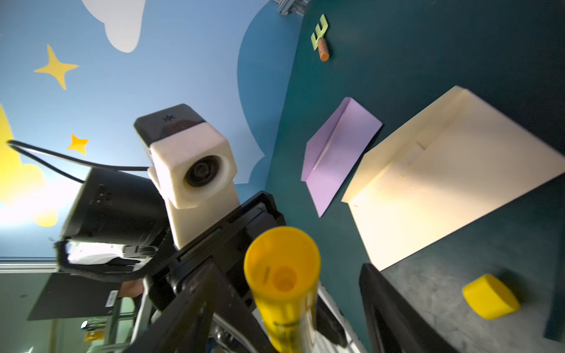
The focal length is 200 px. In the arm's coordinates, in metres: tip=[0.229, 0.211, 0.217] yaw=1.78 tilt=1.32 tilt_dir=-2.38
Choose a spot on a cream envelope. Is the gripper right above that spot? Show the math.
Cream envelope: at (460, 161)
Spot straight below the gripper: (492, 282)
Gap right in the image ≈ 0.010 m (measured in the arm's xy plane; from this camera angle, the point appears left of the landing spot)
Gap up in the image ≈ 0.109 m
Image right, in the arm's axes = (cos(yaw), sin(yaw)) = (cos(1.78), sin(1.78)) = (-0.208, 0.978)
Image up, in the arm's axes = (-sin(yaw), cos(yaw)) = (-0.978, -0.208)
Move = gap right * image right + gap up * image up = 0.010 * (-0.208, 0.978) + 0.109 * (-0.978, -0.208) = (-0.109, -0.013) m
Target = tip + move = (0.229, 0.211) + (-0.109, -0.013) = (0.120, 0.198) m
Distance to move = sqrt((-0.109)^2 + (-0.013)^2) = 0.110 m
Lined up (within 0.02 m)? 0.110 >= 0.02, so no
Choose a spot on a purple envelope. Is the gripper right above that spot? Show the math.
Purple envelope: at (336, 146)
Spot straight below the gripper: (492, 282)
Gap right in the image ≈ -0.174 m
Gap up in the image ≈ 0.237 m
Image right, in the arm's axes = (cos(yaw), sin(yaw)) = (cos(1.78), sin(1.78)) = (-0.208, 0.978)
Image up, in the arm's axes = (-sin(yaw), cos(yaw)) = (-0.978, -0.208)
Move = gap right * image right + gap up * image up = -0.174 * (-0.208, 0.978) + 0.237 * (-0.978, -0.208) = (-0.196, -0.219) m
Target = tip + move = (0.229, 0.211) + (-0.196, -0.219) = (0.033, -0.008) m
Distance to move = sqrt((-0.196)^2 + (-0.219)^2) = 0.294 m
Lined up (within 0.02 m)? 0.294 >= 0.02, so no
